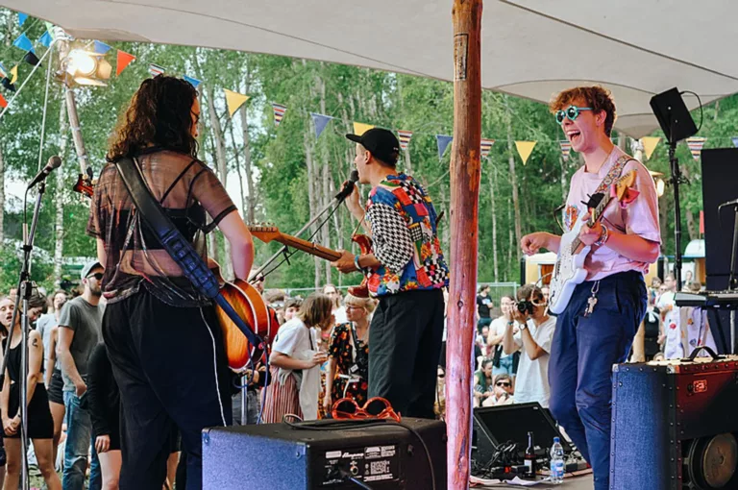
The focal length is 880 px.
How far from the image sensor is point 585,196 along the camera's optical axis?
3674 millimetres

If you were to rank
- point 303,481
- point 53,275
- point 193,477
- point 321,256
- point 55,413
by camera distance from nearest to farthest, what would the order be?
point 303,481
point 193,477
point 321,256
point 55,413
point 53,275

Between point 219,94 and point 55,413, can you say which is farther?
point 219,94

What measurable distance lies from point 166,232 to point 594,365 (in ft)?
5.54

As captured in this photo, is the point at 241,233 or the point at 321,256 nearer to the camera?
the point at 241,233

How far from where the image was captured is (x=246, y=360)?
9.61 ft

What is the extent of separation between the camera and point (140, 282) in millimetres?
2885

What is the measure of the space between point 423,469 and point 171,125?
147cm

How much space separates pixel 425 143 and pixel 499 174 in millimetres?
3508

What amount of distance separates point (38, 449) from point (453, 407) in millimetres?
3122

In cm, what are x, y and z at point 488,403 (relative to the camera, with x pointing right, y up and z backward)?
(125, -165, -921)

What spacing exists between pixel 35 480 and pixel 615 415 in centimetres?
745

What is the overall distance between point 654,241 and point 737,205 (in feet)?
7.37

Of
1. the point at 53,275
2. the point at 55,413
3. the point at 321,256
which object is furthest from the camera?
the point at 53,275

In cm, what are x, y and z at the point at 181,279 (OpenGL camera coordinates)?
(-61, -11, -288)

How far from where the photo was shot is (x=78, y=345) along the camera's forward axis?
6.11 metres

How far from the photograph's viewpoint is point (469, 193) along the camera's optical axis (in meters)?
5.02

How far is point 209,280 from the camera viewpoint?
113 inches

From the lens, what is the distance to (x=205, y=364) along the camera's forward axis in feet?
9.41

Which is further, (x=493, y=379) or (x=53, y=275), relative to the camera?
(x=53, y=275)

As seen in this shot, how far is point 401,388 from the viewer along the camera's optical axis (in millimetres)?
4023

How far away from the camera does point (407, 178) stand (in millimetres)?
4344

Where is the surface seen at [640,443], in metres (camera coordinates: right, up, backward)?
(0.94, -0.69, -3.06)
